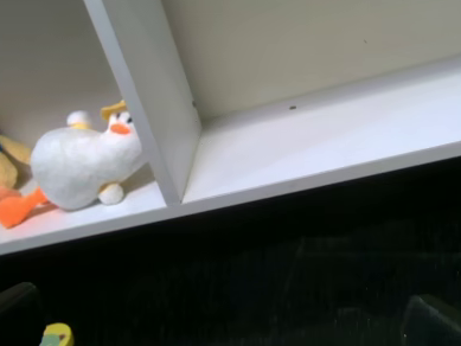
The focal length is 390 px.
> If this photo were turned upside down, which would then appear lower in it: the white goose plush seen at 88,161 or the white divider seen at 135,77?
the white divider
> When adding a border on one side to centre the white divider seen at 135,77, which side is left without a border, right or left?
right
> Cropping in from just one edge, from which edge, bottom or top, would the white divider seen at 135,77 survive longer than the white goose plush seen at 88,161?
bottom
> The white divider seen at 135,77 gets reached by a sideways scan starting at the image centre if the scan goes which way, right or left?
left
